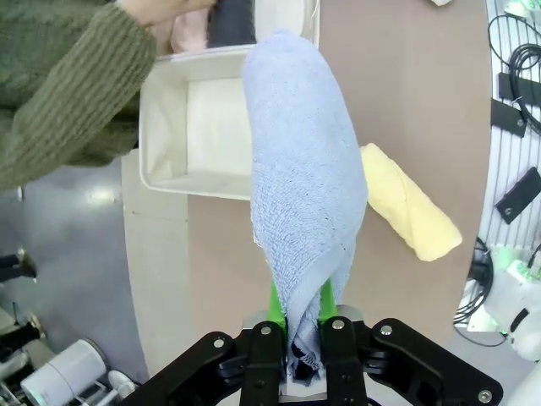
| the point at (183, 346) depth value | 6.4 feet |
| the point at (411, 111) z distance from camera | 1.6 feet |
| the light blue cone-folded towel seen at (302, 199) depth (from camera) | 0.4 feet |
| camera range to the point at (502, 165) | 1.8 feet |
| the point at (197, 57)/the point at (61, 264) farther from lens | the point at (61, 264) |
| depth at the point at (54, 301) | 8.2 feet |
